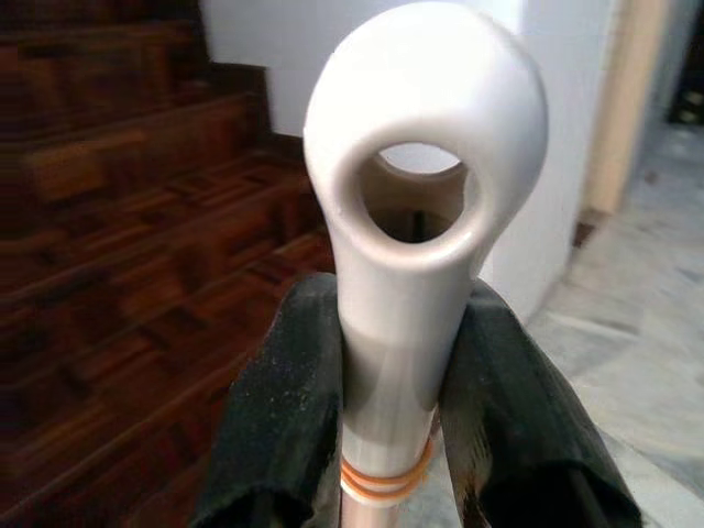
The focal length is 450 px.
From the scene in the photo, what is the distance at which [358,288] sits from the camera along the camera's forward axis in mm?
67

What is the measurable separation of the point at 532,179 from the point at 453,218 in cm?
1.3

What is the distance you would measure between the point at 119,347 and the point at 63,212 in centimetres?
29.4

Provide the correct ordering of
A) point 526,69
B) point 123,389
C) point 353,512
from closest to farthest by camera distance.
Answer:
1. point 526,69
2. point 353,512
3. point 123,389

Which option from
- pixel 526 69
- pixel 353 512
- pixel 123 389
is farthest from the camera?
pixel 123 389

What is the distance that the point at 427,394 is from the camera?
0.082 meters

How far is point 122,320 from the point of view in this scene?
0.831m

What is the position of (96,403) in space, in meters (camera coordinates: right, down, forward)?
(-0.464, 0.250, 0.790)

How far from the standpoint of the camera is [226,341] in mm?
827

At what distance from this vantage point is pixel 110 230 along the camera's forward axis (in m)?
0.888

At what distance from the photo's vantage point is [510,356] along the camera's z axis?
6.8 cm

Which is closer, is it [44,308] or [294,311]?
[294,311]

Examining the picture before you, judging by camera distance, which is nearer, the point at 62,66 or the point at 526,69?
the point at 526,69

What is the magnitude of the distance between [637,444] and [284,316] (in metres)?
1.044

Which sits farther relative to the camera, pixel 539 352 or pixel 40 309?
pixel 40 309

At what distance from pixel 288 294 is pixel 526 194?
4.8cm

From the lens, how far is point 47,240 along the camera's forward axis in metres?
0.842

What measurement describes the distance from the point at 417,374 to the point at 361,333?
13 mm

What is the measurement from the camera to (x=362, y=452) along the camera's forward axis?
0.095 metres

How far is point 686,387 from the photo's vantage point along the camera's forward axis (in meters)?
1.029

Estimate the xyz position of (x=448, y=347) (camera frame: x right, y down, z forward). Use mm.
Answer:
(15, 14, 75)

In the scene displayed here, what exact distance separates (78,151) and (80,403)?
0.491 meters

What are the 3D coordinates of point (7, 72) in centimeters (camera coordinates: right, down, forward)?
(-67.0, -36.6, 85.2)
